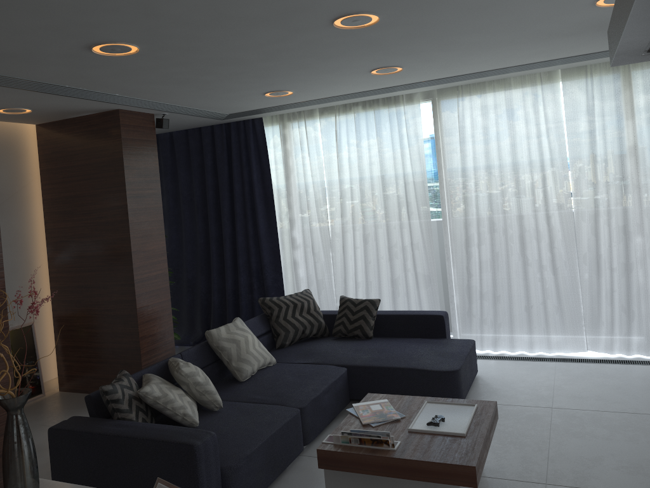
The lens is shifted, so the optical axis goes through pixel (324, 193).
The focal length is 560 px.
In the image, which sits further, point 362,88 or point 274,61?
point 362,88

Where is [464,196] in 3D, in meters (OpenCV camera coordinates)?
(1.33, 0.02, 5.32)

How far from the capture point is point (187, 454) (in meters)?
2.70

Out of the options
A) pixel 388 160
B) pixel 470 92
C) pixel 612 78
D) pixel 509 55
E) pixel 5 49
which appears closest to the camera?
pixel 5 49

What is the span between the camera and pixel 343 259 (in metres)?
5.96

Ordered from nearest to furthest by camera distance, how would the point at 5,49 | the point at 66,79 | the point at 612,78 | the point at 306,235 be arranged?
the point at 5,49, the point at 66,79, the point at 612,78, the point at 306,235

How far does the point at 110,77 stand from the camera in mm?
3791

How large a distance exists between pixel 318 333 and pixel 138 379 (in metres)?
1.98

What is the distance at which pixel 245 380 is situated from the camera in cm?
412

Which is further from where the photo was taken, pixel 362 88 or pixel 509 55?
pixel 362 88

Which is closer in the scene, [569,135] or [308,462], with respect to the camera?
[308,462]

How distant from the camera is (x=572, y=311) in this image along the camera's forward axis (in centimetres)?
504

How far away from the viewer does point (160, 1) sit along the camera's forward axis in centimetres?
249

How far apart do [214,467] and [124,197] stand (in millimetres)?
2803

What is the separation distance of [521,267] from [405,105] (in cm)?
191

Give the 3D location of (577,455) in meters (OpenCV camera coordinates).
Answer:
(1.46, 1.51, 3.25)

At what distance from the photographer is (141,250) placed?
5.04m

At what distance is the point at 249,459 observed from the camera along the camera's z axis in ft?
9.79

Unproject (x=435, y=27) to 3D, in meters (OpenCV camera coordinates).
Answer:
(0.65, -0.98, 3.29)

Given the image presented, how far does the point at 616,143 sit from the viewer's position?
4855mm

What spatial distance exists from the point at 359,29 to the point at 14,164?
12.4 ft

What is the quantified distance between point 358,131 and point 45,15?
3651 mm

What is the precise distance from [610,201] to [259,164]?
3531 mm
